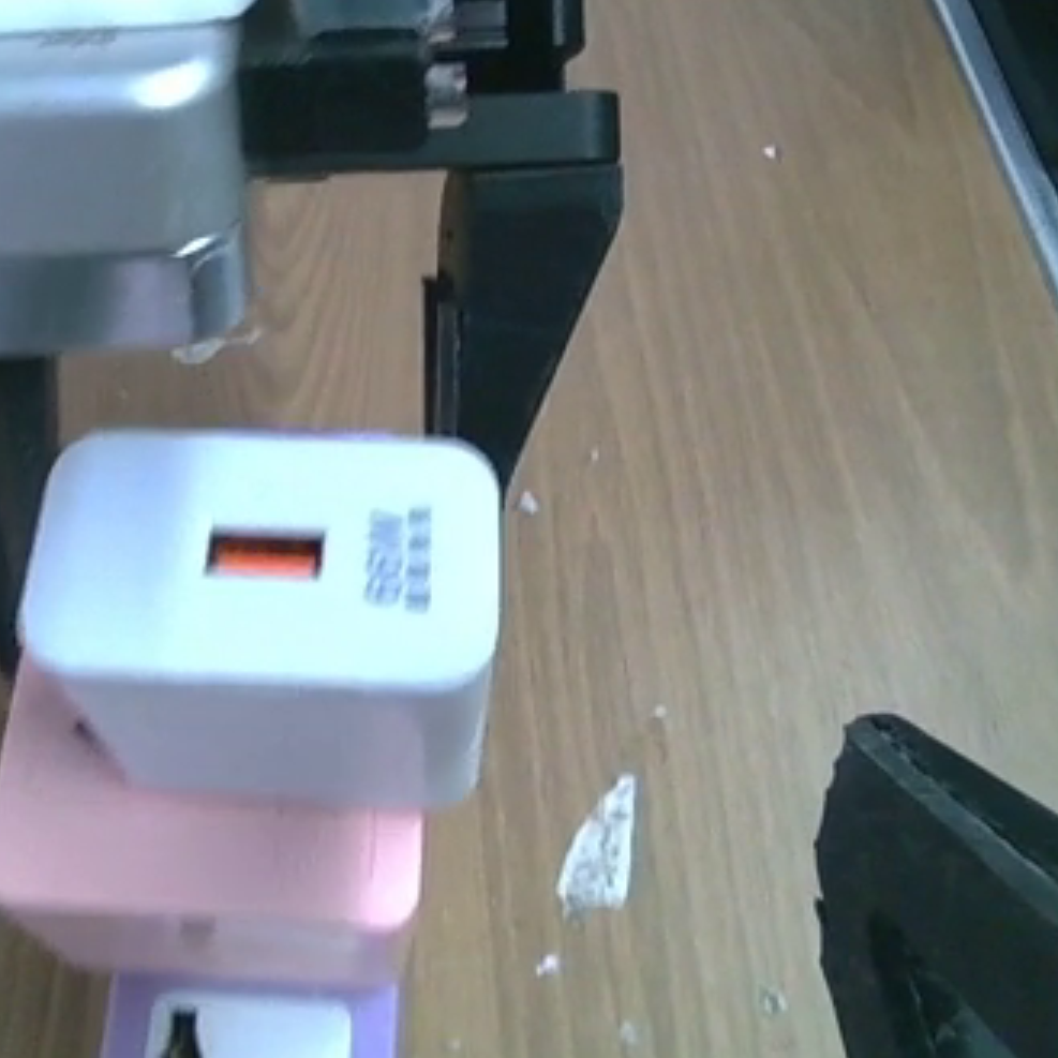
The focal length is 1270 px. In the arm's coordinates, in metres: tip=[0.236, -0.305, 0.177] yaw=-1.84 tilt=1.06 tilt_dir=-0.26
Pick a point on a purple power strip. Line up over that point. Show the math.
Purple power strip: pixel (226, 1056)
Going straight down, the gripper lands at: (385, 979)
Error right in the image: about -0.026 m
Error up in the image: about -0.004 m
Image right, in the arm's axes = (cos(yaw), sin(yaw)) = (cos(-1.84), sin(-1.84)) = (-0.266, -0.964)
Image up, in the arm's axes = (-sin(yaw), cos(yaw)) = (0.964, -0.266)
Move = error right * image right + error up * image up = -0.026 * (-0.266, -0.964) + (-0.004) * (0.964, -0.266) = (0.003, 0.026) m
Target = tip + move = (0.236, -0.305) + (0.003, 0.026) = (0.239, -0.279) m
Distance to move = sqrt(0.003^2 + 0.026^2) = 0.026 m
Lined up before moving (within 0.02 m)? 0.026 >= 0.02, so no
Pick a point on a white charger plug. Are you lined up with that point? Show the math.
White charger plug: pixel (268, 609)
Going straight down, the gripper lands at: (385, 979)
Error right in the image: about -0.010 m
Error up in the image: about 0.026 m
Image right, in the arm's axes = (cos(yaw), sin(yaw)) = (cos(-1.84), sin(-1.84)) = (-0.266, -0.964)
Image up, in the arm's axes = (-sin(yaw), cos(yaw)) = (0.964, -0.266)
Move = error right * image right + error up * image up = -0.010 * (-0.266, -0.964) + 0.026 * (0.964, -0.266) = (0.028, 0.003) m
Target = tip + move = (0.236, -0.305) + (0.028, 0.003) = (0.264, -0.302) m
Distance to move = sqrt(0.028^2 + 0.003^2) = 0.028 m
Lined up (within 0.02 m)? 0.028 >= 0.02, so no
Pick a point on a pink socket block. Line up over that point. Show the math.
Pink socket block: pixel (204, 869)
Going straight down, the gripper lands at: (385, 979)
Error right in the image: about -0.023 m
Error up in the image: about 0.011 m
Image right, in the arm's axes = (cos(yaw), sin(yaw)) = (cos(-1.84), sin(-1.84)) = (-0.266, -0.964)
Image up, in the arm's axes = (-sin(yaw), cos(yaw)) = (0.964, -0.266)
Move = error right * image right + error up * image up = -0.023 * (-0.266, -0.964) + 0.011 * (0.964, -0.266) = (0.017, 0.019) m
Target = tip + move = (0.236, -0.305) + (0.017, 0.019) = (0.253, -0.286) m
Distance to move = sqrt(0.017^2 + 0.019^2) = 0.025 m
Lined up before moving (within 0.02 m)? 0.025 >= 0.02, so no
